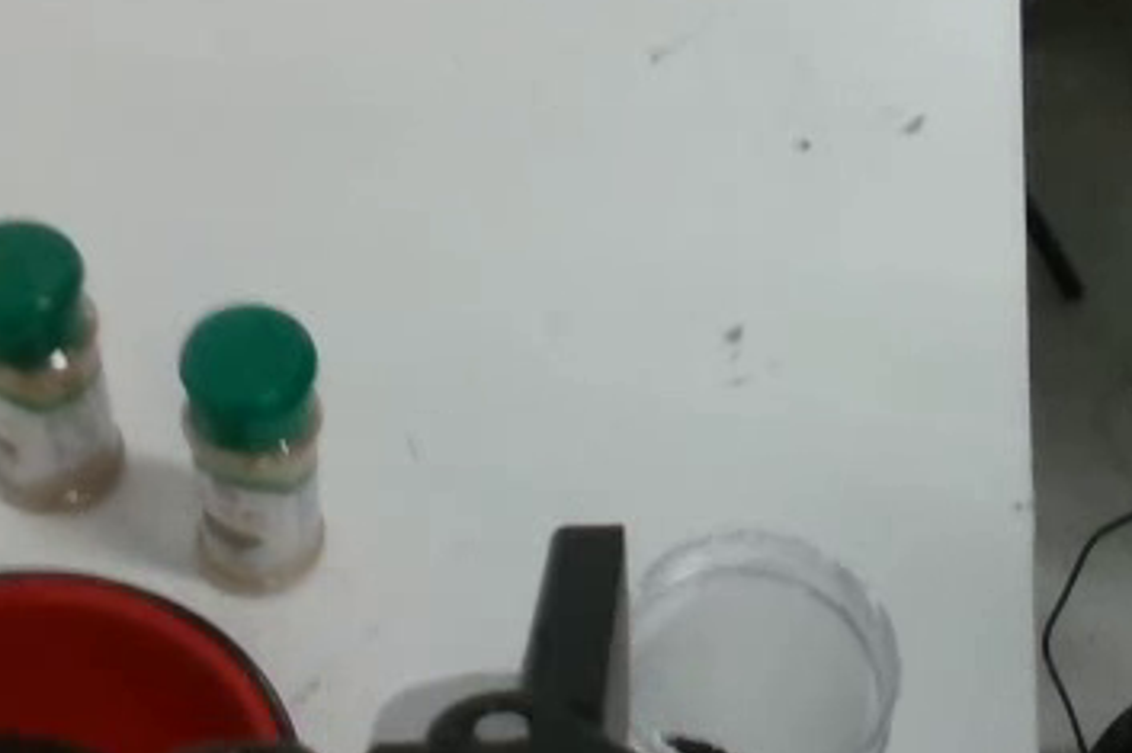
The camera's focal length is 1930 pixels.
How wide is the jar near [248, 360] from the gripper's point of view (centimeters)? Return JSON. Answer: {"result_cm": 3.3}
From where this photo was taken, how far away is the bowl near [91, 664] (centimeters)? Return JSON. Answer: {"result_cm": 53.5}
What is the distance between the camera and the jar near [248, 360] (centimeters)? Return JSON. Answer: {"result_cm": 52.4}
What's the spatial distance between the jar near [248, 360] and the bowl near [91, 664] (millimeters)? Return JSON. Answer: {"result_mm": 96}
